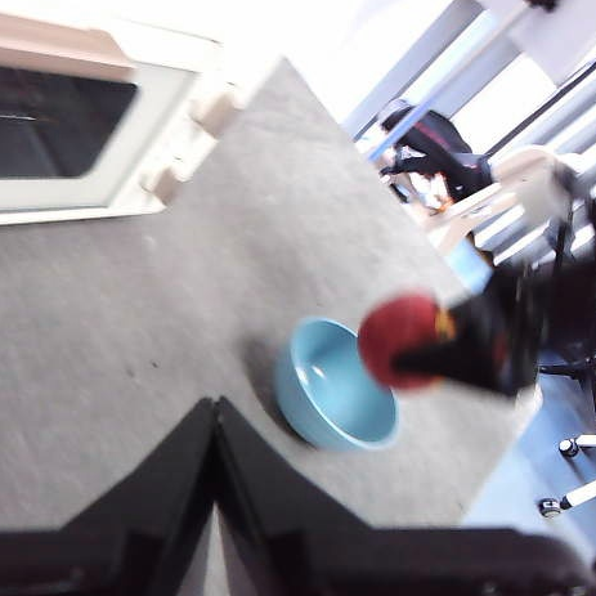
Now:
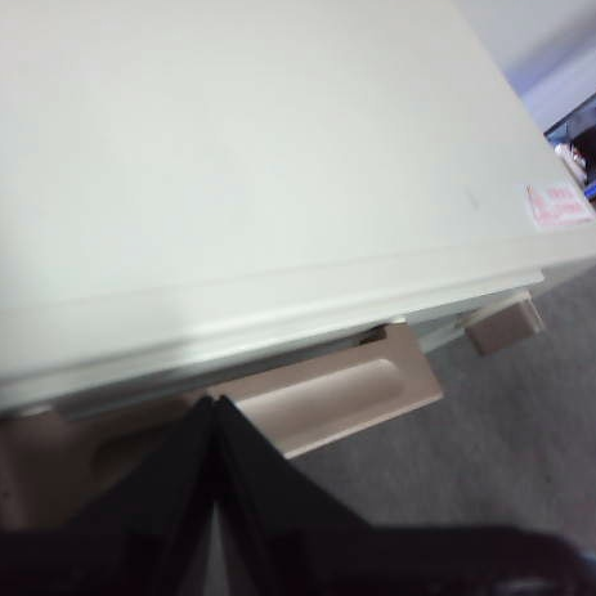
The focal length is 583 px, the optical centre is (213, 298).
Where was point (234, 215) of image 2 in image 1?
out of view
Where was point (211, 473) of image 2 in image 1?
on the gripper
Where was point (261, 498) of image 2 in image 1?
on the gripper
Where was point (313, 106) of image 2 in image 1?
out of view
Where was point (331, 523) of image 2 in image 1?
on the gripper
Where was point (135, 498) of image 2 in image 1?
on the gripper
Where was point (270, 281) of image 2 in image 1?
out of view
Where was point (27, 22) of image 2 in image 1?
out of view
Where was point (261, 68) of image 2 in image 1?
out of view
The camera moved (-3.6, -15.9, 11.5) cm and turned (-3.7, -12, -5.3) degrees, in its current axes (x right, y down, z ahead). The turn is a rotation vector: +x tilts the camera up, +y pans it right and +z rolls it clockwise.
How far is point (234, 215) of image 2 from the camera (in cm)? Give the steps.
Match in image 1: out of view, so can't triangulate
Estimated depth ≈ 15.2 cm
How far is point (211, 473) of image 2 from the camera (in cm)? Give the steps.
Match in image 1: it moves with the camera, so can't triangulate
Estimated depth ≈ 11.3 cm
